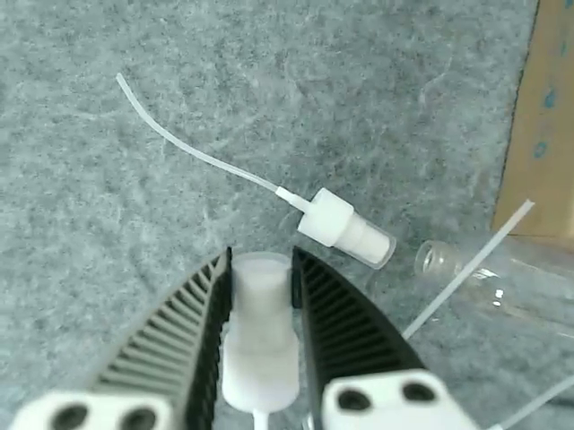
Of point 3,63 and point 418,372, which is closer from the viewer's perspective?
point 418,372

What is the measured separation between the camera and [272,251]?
0.614 feet

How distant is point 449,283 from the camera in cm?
19.0

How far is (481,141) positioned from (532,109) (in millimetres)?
27

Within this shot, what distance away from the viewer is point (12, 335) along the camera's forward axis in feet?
0.602

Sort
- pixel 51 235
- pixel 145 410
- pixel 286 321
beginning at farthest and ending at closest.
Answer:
pixel 51 235, pixel 286 321, pixel 145 410

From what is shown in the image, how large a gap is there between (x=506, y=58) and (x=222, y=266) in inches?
6.87

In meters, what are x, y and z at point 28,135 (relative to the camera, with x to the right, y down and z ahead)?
(-0.117, -0.037, 0.185)

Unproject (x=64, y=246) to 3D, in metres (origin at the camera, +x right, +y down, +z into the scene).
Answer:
(-0.101, 0.013, 0.184)

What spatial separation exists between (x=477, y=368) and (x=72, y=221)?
19.9 cm

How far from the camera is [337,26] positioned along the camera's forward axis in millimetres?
193

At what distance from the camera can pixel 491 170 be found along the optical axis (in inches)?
7.72

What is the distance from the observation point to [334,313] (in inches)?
4.10

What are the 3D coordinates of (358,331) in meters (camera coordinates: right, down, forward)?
(0.017, 0.027, 0.096)

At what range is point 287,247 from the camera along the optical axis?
0.616ft

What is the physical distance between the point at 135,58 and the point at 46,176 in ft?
0.221

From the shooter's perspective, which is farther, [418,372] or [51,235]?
[51,235]

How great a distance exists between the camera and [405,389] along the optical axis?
0.077 metres

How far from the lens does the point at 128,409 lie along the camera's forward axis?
0.071 metres

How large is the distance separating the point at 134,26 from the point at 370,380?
18.3cm

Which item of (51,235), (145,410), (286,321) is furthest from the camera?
(51,235)

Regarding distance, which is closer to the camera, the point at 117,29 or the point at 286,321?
the point at 286,321

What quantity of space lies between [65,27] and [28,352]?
15.0cm
